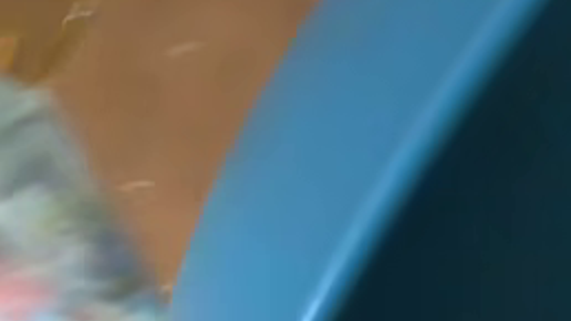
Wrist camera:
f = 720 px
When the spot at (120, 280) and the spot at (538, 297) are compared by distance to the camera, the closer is the spot at (538, 297).
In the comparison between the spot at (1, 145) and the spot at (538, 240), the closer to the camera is the spot at (538, 240).
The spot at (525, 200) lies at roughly 0.134 meters from the camera.
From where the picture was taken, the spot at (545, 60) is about 0.123 meters away.
